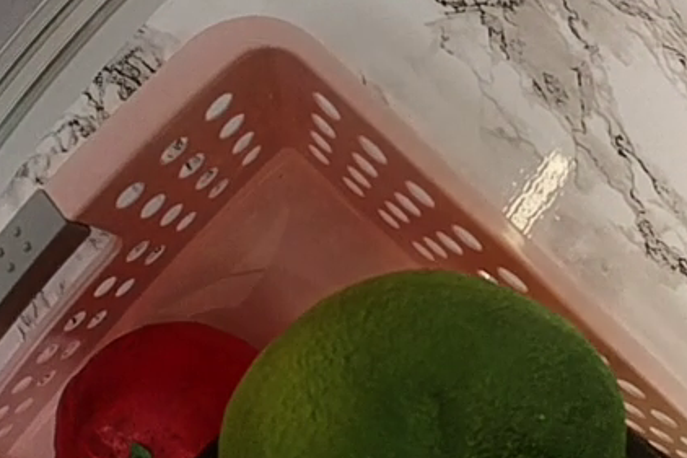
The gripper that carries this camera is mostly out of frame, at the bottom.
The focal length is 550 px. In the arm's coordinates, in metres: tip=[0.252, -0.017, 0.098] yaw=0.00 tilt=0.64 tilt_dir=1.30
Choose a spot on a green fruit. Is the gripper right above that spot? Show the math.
Green fruit: at (428, 409)
Going straight down, the gripper lands at: (424, 454)
Error right in the picture ≈ -0.004 m
Error up in the picture ≈ 0.016 m
Picture right, in the arm's axes = (cos(yaw), sin(yaw)) = (cos(0.00), sin(0.00)) = (1.000, 0.000)
Picture up, in the arm's axes = (-sin(yaw), cos(yaw)) = (0.000, 1.000)
Move = error right × picture right + error up × picture up = -0.004 × (1.000, 0.000) + 0.016 × (0.000, 1.000) = (-0.004, 0.016) m
New position = tip + move = (0.252, -0.017) + (-0.004, 0.016) = (0.248, -0.001) m
Distance to move = √((-0.004)² + 0.016²) = 0.016 m
Lined up (within 0.02 m)? 0.016 < 0.02, so yes
